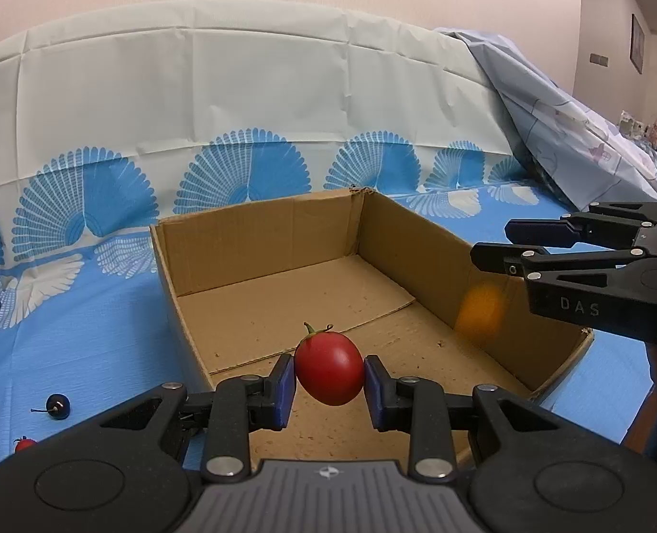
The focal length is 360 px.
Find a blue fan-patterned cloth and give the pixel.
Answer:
(79, 340)

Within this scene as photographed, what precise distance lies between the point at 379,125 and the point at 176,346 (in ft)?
2.03

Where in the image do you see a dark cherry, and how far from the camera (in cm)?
(58, 406), 25.3 cm

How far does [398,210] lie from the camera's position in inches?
17.14

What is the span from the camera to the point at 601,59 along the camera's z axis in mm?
1820

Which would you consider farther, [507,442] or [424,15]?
[424,15]

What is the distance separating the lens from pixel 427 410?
80 millimetres

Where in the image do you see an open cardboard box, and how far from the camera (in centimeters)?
(256, 239), 41.7 centimeters

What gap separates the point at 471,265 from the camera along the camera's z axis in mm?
367

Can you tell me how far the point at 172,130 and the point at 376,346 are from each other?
18.36 inches

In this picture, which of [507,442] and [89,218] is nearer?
[507,442]

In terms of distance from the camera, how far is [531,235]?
0.718 feet

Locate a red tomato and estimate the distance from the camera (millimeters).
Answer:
[330,373], 137 millimeters

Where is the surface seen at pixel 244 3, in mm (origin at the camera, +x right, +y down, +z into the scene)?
(-157, -490, 518)

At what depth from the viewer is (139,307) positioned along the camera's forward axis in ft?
1.36

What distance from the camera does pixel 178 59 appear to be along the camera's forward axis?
48.9cm

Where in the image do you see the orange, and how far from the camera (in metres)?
[480,311], 0.362 metres

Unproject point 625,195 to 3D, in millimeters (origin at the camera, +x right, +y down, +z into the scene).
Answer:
(816, -206, 715)

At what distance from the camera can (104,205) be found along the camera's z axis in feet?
1.63

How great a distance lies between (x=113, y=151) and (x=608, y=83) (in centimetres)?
322.7

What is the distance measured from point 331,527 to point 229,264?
39.1 cm

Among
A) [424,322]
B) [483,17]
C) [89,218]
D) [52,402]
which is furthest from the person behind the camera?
[483,17]
